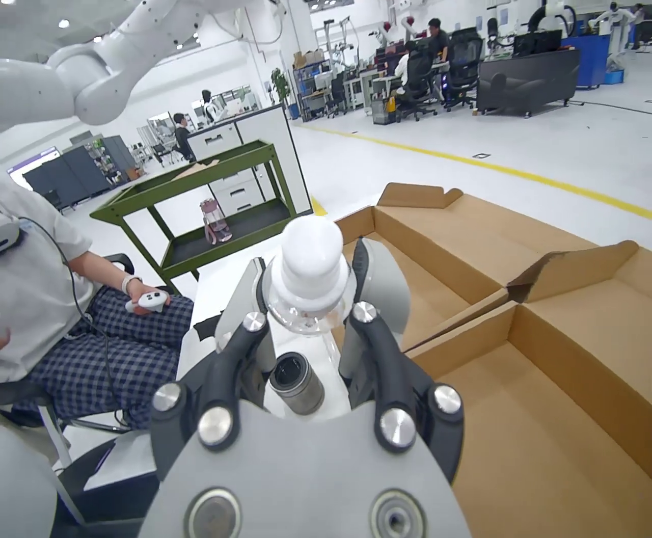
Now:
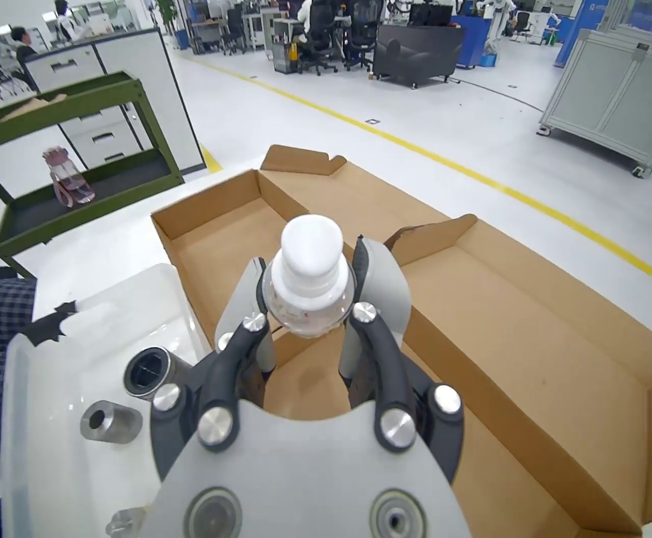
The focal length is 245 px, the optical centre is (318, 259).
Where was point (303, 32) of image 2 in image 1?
[401, 85]
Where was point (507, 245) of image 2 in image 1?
out of view
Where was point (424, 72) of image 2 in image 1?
[537, 99]
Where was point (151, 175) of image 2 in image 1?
[274, 218]
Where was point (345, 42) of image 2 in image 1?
[444, 85]
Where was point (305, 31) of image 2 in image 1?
[402, 84]
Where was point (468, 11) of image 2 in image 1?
[580, 31]
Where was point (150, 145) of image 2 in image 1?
[272, 196]
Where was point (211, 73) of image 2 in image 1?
[320, 134]
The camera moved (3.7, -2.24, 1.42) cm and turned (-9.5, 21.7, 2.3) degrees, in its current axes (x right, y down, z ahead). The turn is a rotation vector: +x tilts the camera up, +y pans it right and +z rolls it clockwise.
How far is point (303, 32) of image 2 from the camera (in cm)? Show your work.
Same point in image 1: (401, 85)
Lens distortion: too large to triangulate
Estimated depth ≈ 353.3 cm
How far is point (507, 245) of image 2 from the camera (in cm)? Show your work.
Same point in image 1: out of view, so can't triangulate
Estimated depth ≈ 38.3 cm
